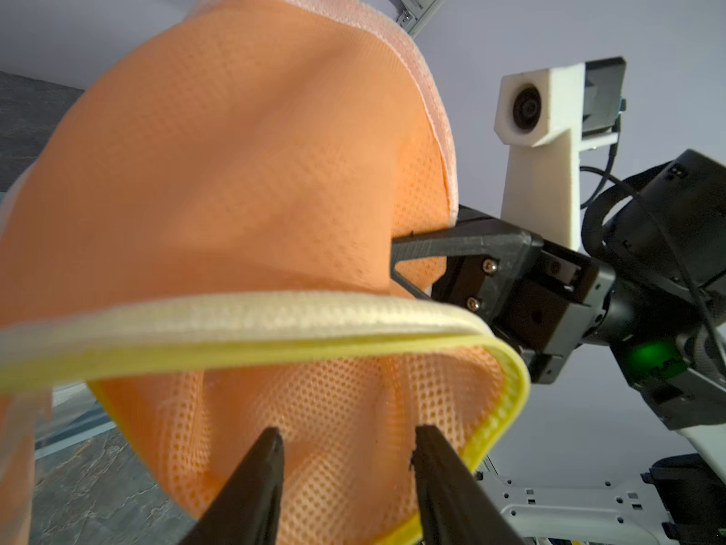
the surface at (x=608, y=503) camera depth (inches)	14.4
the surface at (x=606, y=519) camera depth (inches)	14.1
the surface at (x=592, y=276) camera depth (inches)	5.2
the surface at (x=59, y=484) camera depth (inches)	10.1
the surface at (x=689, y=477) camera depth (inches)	13.2
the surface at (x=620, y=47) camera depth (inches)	20.4
